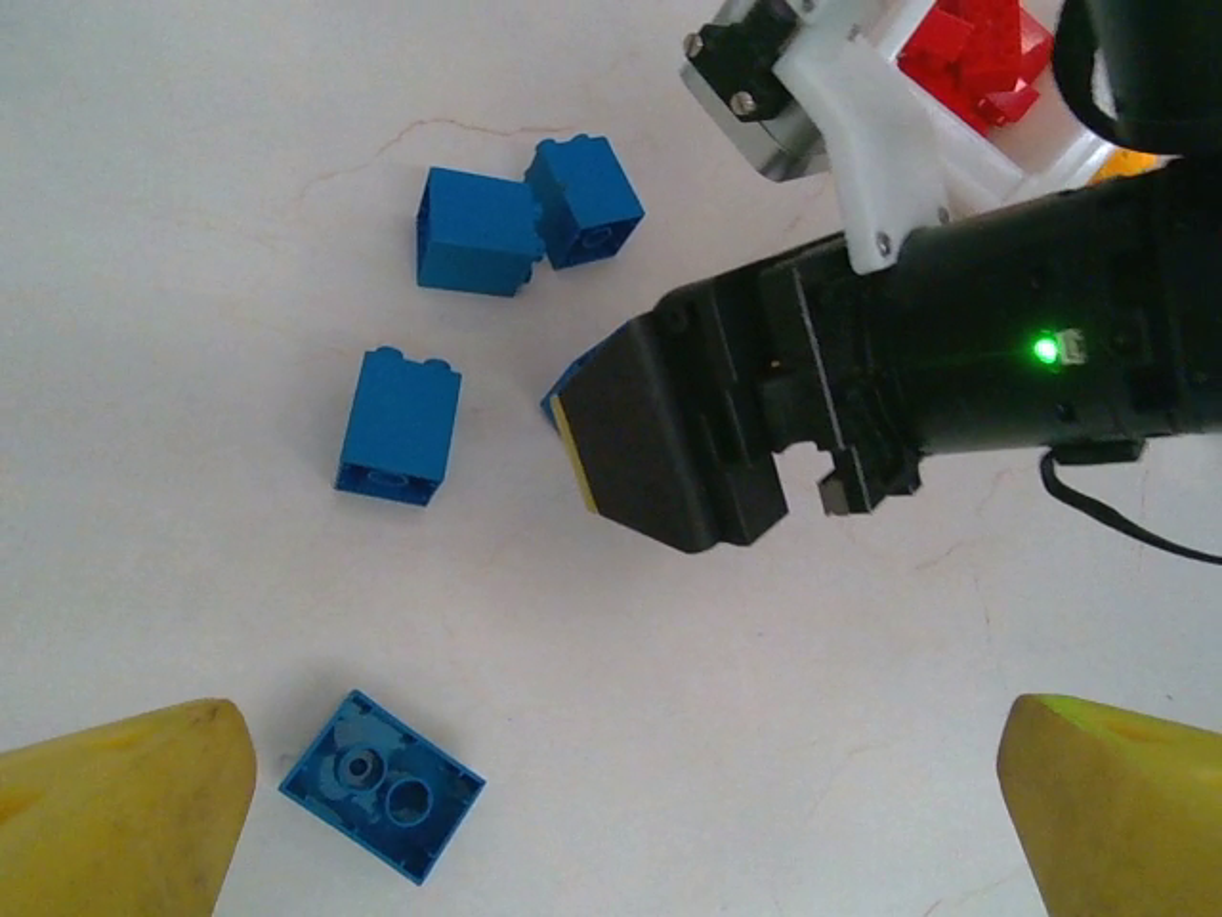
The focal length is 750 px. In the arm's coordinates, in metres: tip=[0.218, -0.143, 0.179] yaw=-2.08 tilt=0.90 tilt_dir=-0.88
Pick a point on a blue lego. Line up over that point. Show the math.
Blue lego: at (371, 778)
Where the gripper would land: (418, 745)
Offset right in the image ≈ -0.013 m
Offset up in the image ≈ -0.008 m
Image right, in the arm's axes = (cos(yaw), sin(yaw)) = (cos(-2.08), sin(-2.08)) = (-0.487, -0.873)
Image up, in the arm's axes = (-sin(yaw), cos(yaw)) = (0.873, -0.487)
Move = offset right * image right + offset up * image up = -0.013 * (-0.487, -0.873) + (-0.008) * (0.873, -0.487) = (-0.001, 0.015) m
New position = tip + move = (0.218, -0.143) + (-0.001, 0.015) = (0.217, -0.128) m
Length of the move = sqrt((-0.001)^2 + 0.015^2) = 0.015 m
Lined up before the move (within 0.02 m)? 0.015 < 0.02, so yes
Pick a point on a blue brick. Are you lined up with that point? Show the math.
Blue brick: at (579, 182)
Where the gripper would land: (418, 745)
Offset right in the image ≈ 0.042 m
Offset up in the image ≈ 0.204 m
Image right, in the arm's axes = (cos(yaw), sin(yaw)) = (cos(-2.08), sin(-2.08)) = (-0.487, -0.873)
Image up, in the arm's axes = (-sin(yaw), cos(yaw)) = (0.873, -0.487)
Move = offset right * image right + offset up * image up = 0.042 * (-0.487, -0.873) + 0.204 * (0.873, -0.487) = (0.158, -0.136) m
New position = tip + move = (0.218, -0.143) + (0.158, -0.136) = (0.376, -0.279) m
Length of the move = sqrt(0.158^2 + (-0.136)^2) = 0.208 m
Lined up (within 0.02 m)? 0.208 >= 0.02, so no
